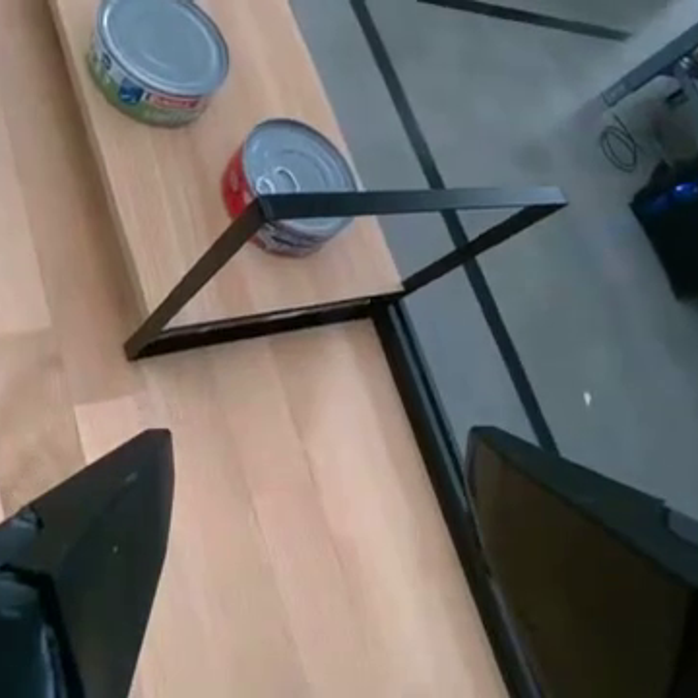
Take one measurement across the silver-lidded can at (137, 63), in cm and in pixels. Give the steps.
Real size ≈ 8.7 cm
Edge pixels: (88, 63), (227, 63)
Apparent size = 227 - 88 = 139 px
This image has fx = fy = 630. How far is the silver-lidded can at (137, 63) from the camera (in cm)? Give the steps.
Distance = focal length × real size / apparent size = 630 × 8.7 / 139 = 39.4 cm
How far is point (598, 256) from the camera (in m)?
2.344
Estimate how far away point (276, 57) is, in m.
0.482
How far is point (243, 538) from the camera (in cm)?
38.5
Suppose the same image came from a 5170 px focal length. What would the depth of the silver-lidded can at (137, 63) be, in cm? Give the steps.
Distance = focal length × real size / apparent size = 5170 × 8.7 / 139 = 323.6 cm
